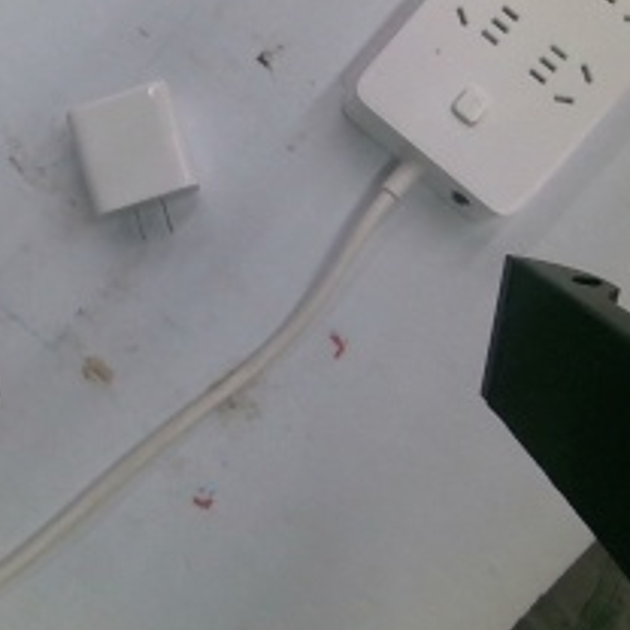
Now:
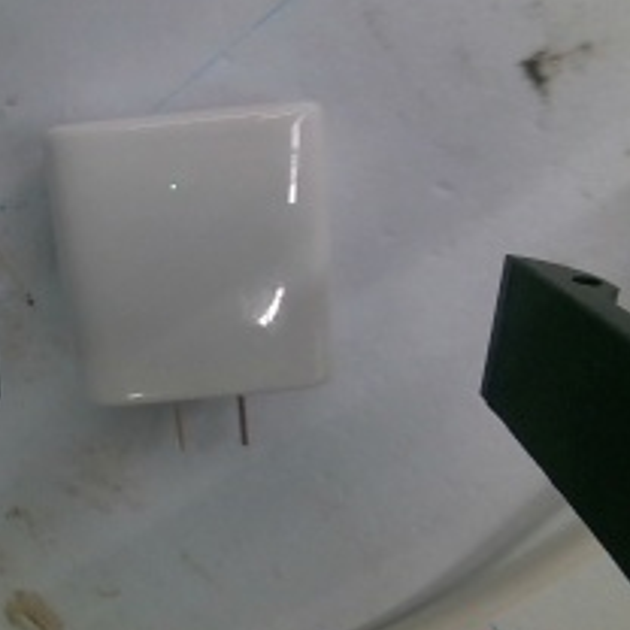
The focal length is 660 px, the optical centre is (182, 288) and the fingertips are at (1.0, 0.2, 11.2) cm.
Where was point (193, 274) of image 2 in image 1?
[129, 151]
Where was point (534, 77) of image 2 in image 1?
[263, 62]
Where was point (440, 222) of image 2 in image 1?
[242, 129]
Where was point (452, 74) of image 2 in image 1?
[230, 69]
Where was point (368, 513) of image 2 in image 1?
[248, 274]
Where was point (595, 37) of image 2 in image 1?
[283, 42]
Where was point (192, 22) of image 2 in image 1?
[120, 72]
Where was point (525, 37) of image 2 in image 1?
[254, 49]
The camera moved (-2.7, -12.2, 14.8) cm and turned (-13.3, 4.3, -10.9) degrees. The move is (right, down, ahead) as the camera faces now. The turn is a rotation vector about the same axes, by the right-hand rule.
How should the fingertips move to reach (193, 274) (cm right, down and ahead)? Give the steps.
In image 1: (129, 151)
Lens distortion: small
Corrected for the turn = (129, 151) rotated by (13.3, -4.3, 10.9) degrees = (117, -35)
Parallax in y = -35 - 274 = -309 px
Pixels from centre = -35 - 288 = -323 px
Depth = (focal length * move down - pixels from centre * move ahead) / parallax = (660 * (-12.2) - (-323) * 14.8) / (-309) = (-8052 - (-4780.4)) / (-309) = -3271.6 / (-309) = 10.6 cm
Right of the camera = (x - centre x) * depth / focal length = (193 - 182) * 10.6 / 660 = 0.2 cm
Down from the camera = (y - centre y) * depth / focal length = (274 - 288) * 10.6 / 660 = -0.2 cm
Offset = (right, down, depth) - fingertips = (0.2, -0.2, 10.6) - (1.0, 0.2, 11.2) = (-0.8, -0.4, -0.6) cm
Between the fingers? yes
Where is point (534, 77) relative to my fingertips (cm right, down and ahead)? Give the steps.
In image 1: (263, 62)
Lens distortion: small
Corrected for the turn = (263, 62) rotated by (13.3, -4.3, 10.9) degrees = (281, -106)
Parallax in x = 281 - 534 = -253 px
Pixels from centre = 281 - 182 = 99 px
Depth = (focal length * move right - pixels from centre * move ahead) / parallax = (660 * (-2.7) - 99 * 14.8) / (-253) = (-1782 - 1465.2) / (-253) = -3247.2 / (-253) = 12.8 cm
Right of the camera = (x - centre x) * depth / focal length = (534 - 182) * 12.8 / 660 = 6.8 cm
Down from the camera = (y - centre y) * depth / focal length = (77 - 288) * 12.8 / 660 = -4.1 cm
Offset = (right, down, depth) - fingertips = (6.8, -4.1, 12.8) - (1.0, 0.2, 11.2) = (5.8, -4.3, 1.6) cm
Between the fingers? no
